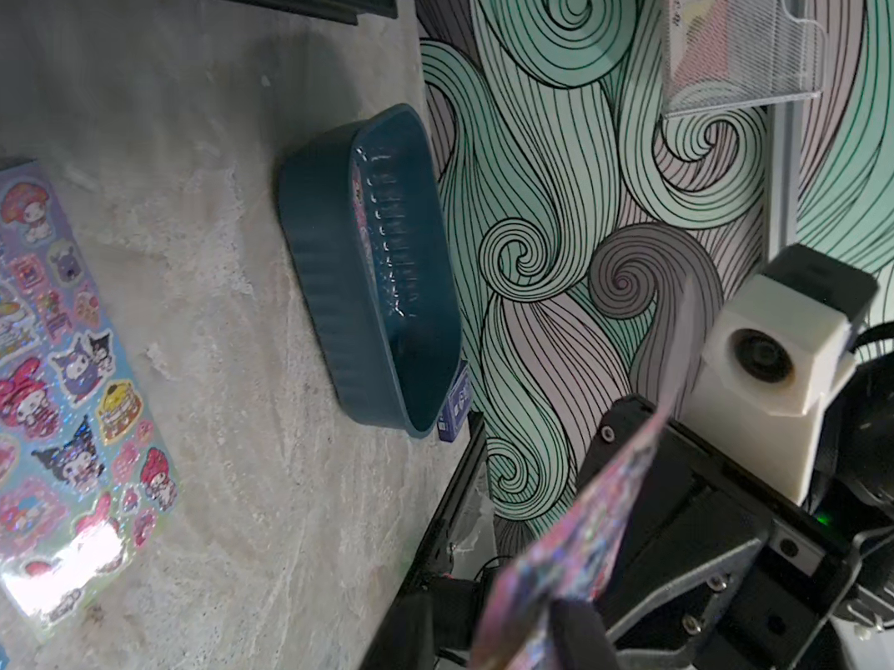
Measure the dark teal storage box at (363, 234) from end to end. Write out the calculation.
Physical span ~ 21.2 cm
Edge pixels: (344, 127), (399, 428)
Apparent span = sqrt((399 - 344)**2 + (428 - 127)**2) = 306 px
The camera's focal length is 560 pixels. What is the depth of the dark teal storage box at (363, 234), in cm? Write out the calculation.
Distance from the camera = focal length * physical span / apparent span = 560 * 21.2 / 306 = 38.8 cm
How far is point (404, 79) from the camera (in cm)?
61.2
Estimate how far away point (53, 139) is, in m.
0.244
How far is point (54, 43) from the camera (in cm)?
24.5
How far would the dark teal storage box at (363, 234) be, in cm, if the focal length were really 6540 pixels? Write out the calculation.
Distance from the camera = focal length * physical span / apparent span = 6540 * 21.2 / 306 = 453.1 cm
